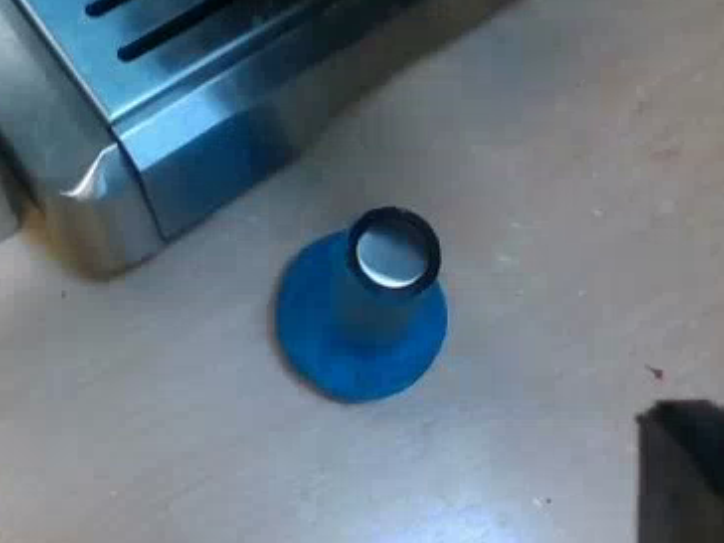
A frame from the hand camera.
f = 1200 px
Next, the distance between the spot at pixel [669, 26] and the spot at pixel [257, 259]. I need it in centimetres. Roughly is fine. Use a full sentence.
Between the spot at pixel [669, 26] and the spot at pixel [257, 259], the distance is 16 cm.
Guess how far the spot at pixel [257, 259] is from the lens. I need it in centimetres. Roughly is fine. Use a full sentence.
The estimated depth of the spot at pixel [257, 259] from the camera is 36 cm.
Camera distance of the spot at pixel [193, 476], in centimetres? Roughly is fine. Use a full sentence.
The z-distance from the camera to the spot at pixel [193, 476] is 34 cm.
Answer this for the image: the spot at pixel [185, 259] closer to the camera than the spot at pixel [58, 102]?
No
